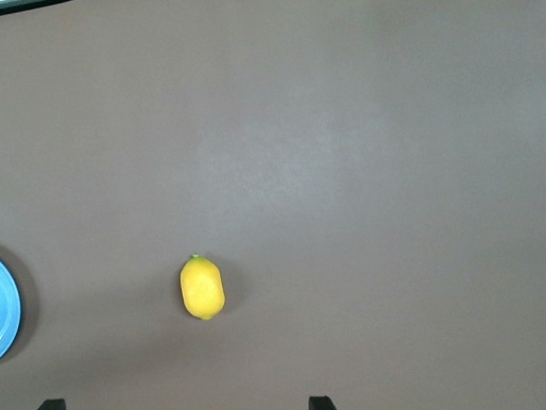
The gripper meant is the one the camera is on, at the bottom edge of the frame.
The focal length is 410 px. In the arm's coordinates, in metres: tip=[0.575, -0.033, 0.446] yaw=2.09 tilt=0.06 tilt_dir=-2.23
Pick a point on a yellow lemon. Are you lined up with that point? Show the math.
Yellow lemon: pixel (202, 288)
Going straight down, the gripper lands at: (211, 279)
Gap right in the picture ≈ -0.013 m
Gap up in the picture ≈ -0.012 m
Picture right, in the arm's axes = (cos(yaw), sin(yaw)) = (cos(2.09), sin(2.09)) = (-0.496, 0.868)
Picture up, in the arm's axes = (-sin(yaw), cos(yaw)) = (-0.868, -0.496)
Move = gap right × picture right + gap up × picture up = -0.013 × (-0.496, 0.868) + (-0.012) × (-0.868, -0.496) = (0.017, -0.005) m
New position = tip + move = (0.575, -0.033) + (0.017, -0.005) = (0.592, -0.038) m
Distance to move = √(0.017² + (-0.005)²) = 0.018 m
Lined up (within 0.02 m)? 0.018 < 0.02, so yes
